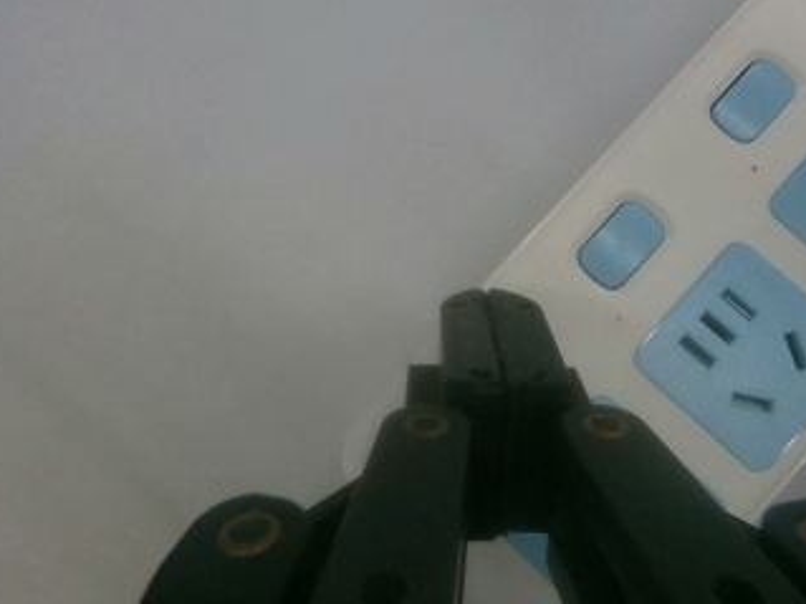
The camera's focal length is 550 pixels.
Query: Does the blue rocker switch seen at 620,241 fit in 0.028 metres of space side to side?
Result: yes
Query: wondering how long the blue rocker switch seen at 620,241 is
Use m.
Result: around 0.019 metres
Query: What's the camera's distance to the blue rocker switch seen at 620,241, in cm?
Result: around 11.3 centimetres
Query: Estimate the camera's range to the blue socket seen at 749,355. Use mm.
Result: around 109 millimetres
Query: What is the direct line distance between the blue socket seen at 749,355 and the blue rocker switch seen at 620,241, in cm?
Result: around 3.4 centimetres
